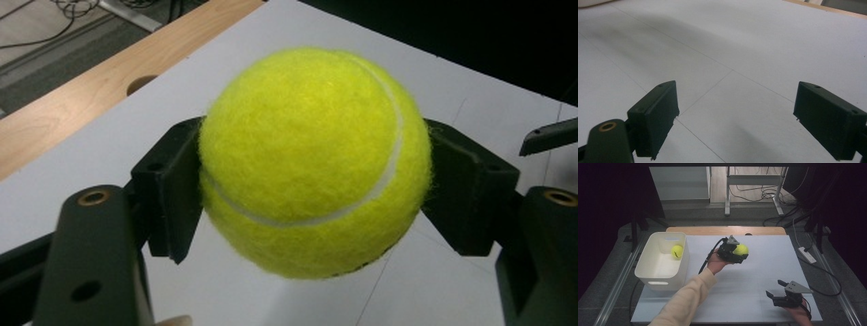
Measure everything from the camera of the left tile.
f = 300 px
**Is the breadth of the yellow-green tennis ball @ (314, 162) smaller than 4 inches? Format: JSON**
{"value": true}

